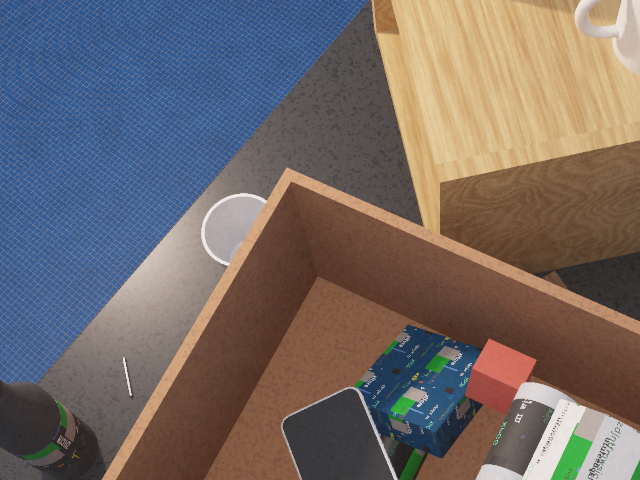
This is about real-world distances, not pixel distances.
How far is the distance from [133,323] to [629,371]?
492mm

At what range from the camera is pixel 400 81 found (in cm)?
116.6

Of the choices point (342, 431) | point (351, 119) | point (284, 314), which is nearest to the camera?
point (342, 431)

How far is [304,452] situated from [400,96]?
0.418m

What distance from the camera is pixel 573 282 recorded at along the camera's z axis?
1074 millimetres

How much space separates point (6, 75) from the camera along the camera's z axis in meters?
2.149

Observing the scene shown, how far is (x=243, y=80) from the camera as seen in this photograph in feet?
6.852

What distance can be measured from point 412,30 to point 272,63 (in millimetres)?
1207

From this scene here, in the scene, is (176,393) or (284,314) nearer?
(176,393)

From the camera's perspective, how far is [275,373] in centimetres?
106.4

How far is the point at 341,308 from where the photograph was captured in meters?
1.084

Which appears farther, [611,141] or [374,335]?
[374,335]

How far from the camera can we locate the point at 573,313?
85.0 centimetres

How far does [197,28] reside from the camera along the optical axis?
2147mm

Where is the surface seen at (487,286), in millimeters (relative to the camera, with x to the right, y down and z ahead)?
(138, 38, 891)

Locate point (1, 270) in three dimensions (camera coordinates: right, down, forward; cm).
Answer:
(-58.2, 5.6, 197.9)

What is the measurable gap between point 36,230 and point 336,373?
3.608 feet

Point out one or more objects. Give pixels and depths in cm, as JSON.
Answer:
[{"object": "box", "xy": [422, 390], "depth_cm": 93.0}]
